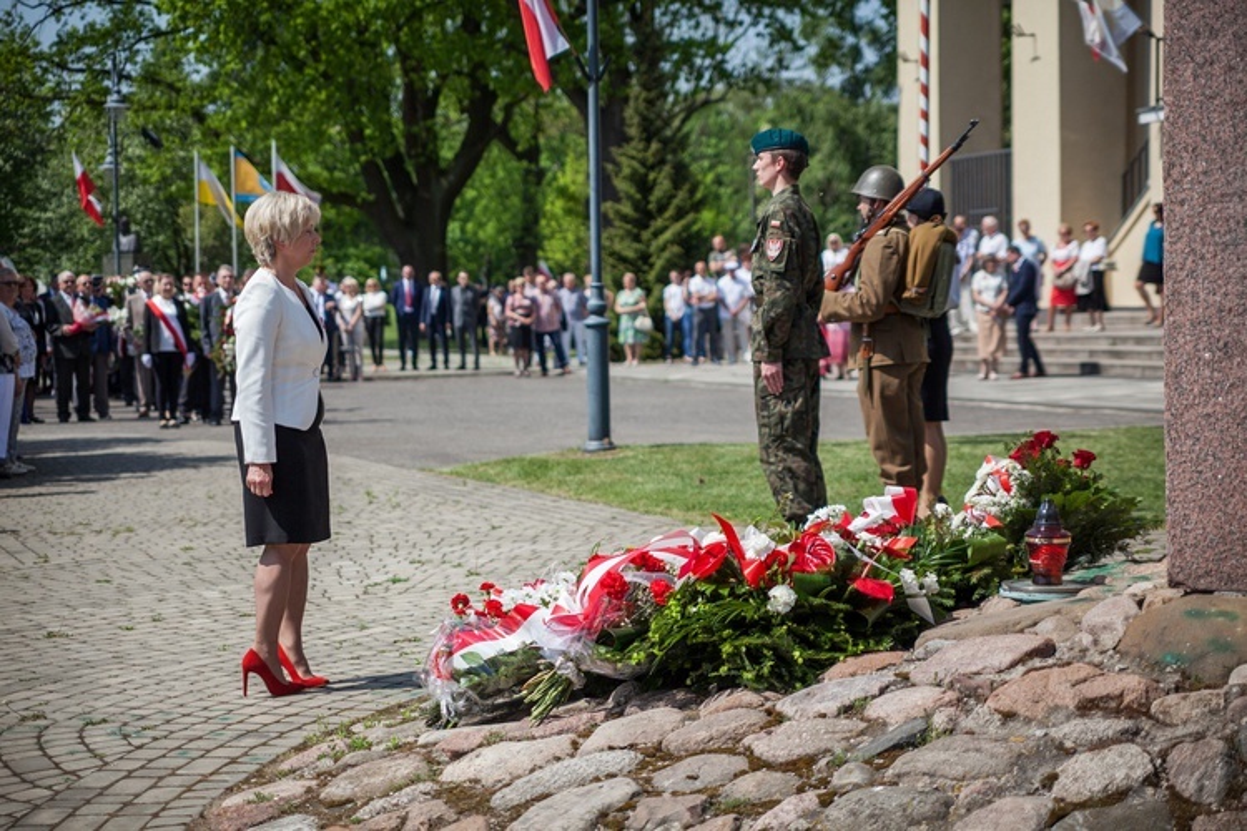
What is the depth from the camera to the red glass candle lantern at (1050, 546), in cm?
583.2
